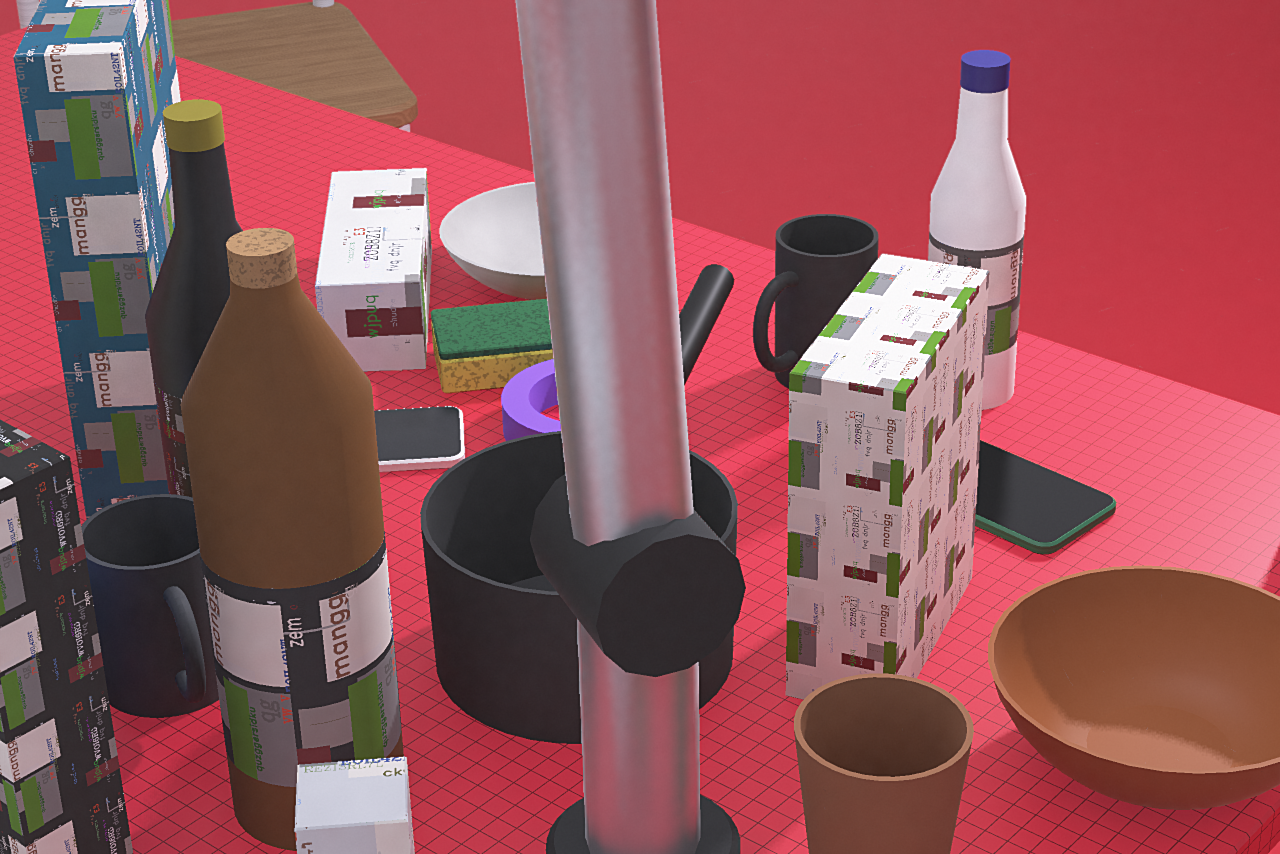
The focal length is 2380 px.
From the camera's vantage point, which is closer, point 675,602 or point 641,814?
point 675,602

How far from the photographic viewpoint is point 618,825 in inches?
43.02

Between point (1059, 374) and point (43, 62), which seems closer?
point (43, 62)

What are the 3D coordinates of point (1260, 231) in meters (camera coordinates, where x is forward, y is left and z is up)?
(3.570, -0.930, 0.293)

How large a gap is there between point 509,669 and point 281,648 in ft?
0.511

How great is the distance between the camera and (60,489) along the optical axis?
1.012m

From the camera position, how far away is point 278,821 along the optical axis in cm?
117.1

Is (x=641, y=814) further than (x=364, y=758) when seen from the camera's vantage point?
No

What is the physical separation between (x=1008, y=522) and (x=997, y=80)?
0.893 ft

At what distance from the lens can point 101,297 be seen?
1382mm

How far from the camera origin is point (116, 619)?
4.100ft

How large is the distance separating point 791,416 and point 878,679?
0.516ft

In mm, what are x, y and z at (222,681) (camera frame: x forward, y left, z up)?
(1151, 202, -123)

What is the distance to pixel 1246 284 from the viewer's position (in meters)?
3.415

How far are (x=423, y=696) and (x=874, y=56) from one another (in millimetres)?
3109

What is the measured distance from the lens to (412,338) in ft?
5.271

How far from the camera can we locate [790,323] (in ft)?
5.116
